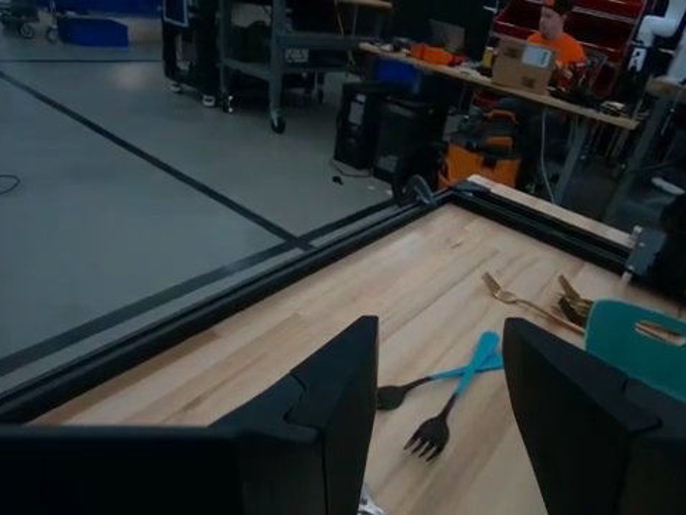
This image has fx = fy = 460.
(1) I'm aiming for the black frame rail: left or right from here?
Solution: Left
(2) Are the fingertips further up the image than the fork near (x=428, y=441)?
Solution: Yes
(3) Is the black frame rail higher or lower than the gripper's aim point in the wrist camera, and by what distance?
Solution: Down by 5.8 inches
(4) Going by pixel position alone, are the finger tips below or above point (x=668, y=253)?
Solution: Below
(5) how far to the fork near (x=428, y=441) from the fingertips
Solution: ~11.6 inches
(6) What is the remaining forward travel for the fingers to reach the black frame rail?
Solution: ~7.0 inches
